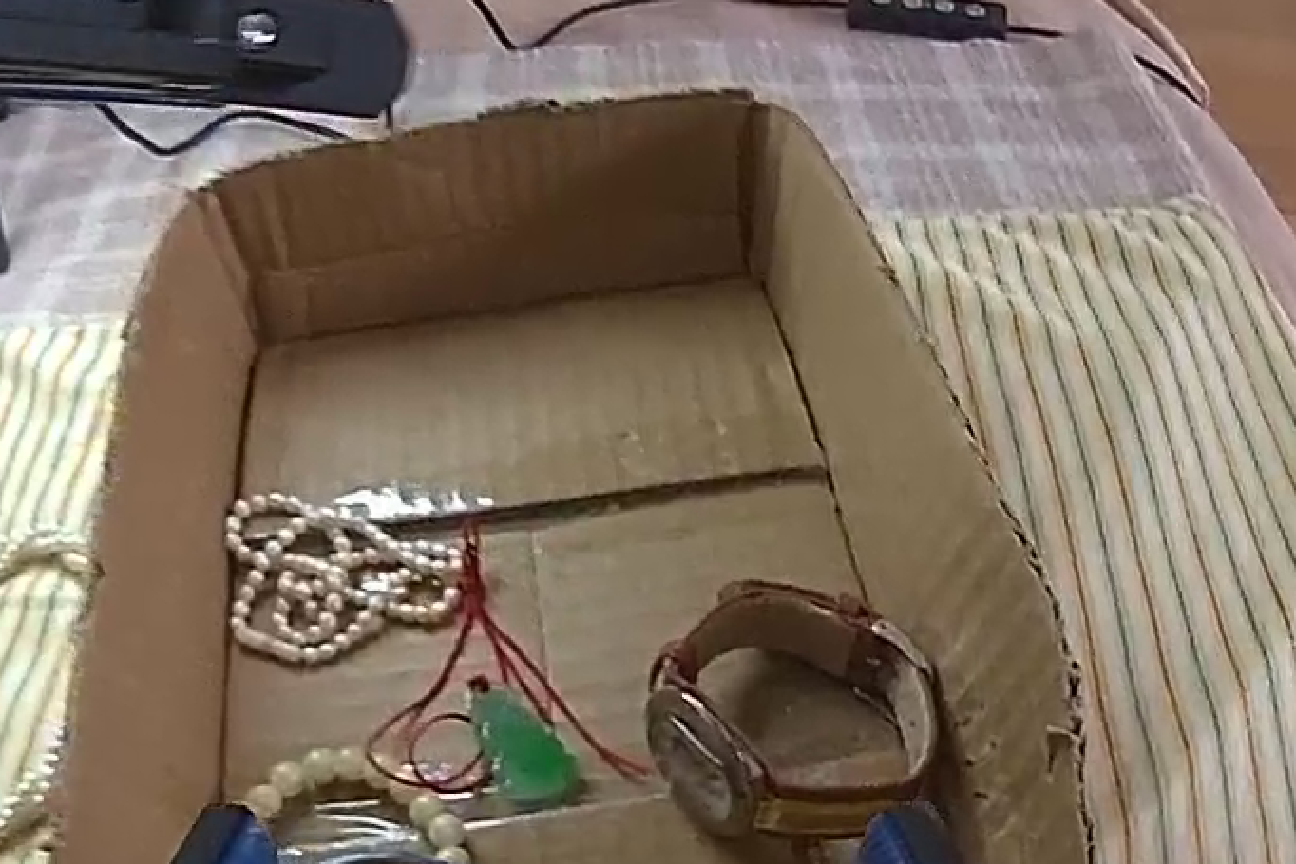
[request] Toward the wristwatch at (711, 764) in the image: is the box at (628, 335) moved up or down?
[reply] down
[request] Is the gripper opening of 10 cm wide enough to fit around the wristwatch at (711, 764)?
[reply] yes
